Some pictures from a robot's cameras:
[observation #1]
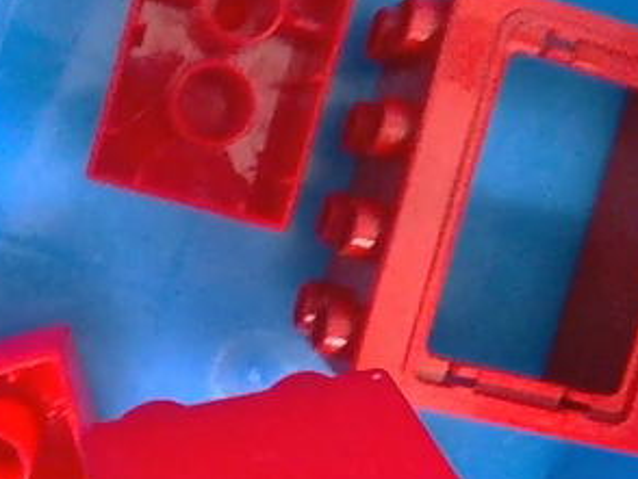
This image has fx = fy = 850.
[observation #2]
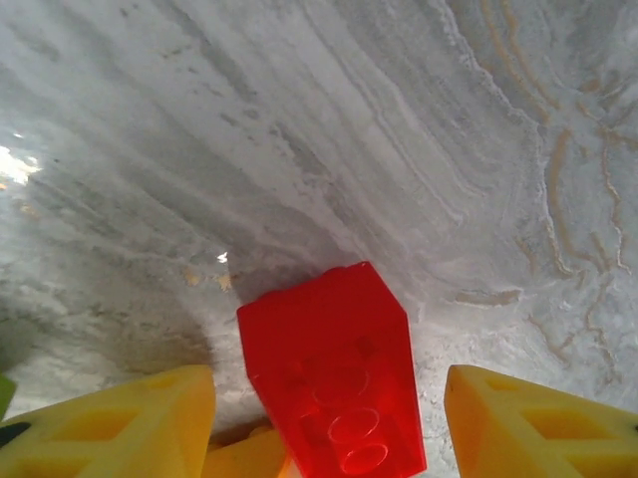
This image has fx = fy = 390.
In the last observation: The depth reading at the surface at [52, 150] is 2.5 inches.
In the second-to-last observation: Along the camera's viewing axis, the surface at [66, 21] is 5.7 inches out.
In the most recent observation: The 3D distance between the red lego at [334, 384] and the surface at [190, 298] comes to 1.4 inches.
